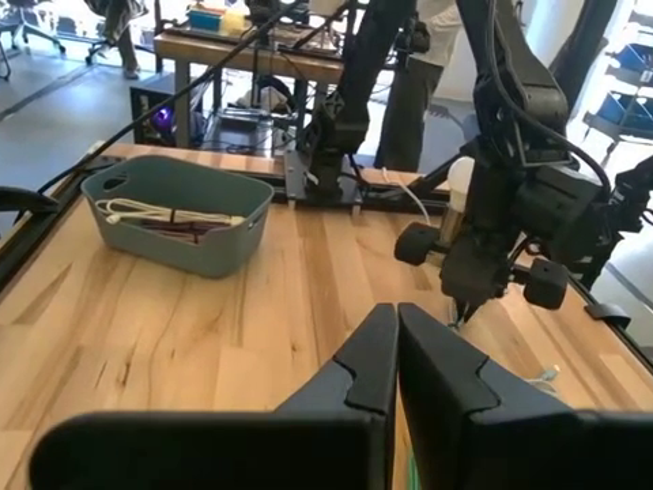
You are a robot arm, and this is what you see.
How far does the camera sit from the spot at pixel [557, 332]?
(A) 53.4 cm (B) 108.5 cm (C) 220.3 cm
(A)
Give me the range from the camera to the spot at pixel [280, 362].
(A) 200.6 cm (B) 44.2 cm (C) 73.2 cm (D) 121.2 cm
(B)
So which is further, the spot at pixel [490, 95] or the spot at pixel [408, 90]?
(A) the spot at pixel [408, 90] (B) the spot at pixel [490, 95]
(A)
